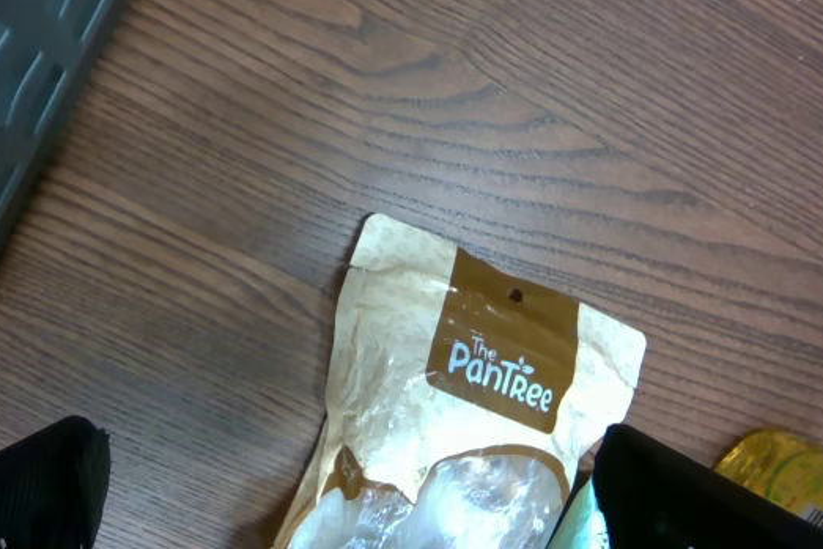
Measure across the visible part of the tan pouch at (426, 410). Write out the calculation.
True size ≈ 12.1 cm
Edge pixels: (327, 380), (578, 457)
Apparent size = √((578 − 327)² + (457 − 380)²) = 263 px
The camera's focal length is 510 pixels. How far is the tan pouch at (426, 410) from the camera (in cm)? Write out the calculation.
Distance from the camera = focal length × true size ÷ apparent size = 510 × 12.1 ÷ 263 = 23.5 cm
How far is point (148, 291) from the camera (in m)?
0.23
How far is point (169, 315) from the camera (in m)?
0.23
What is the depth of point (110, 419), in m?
0.23
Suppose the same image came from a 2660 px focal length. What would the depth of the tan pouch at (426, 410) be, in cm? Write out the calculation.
Distance from the camera = focal length × true size ÷ apparent size = 2660 × 12.1 ÷ 263 = 122.4 cm
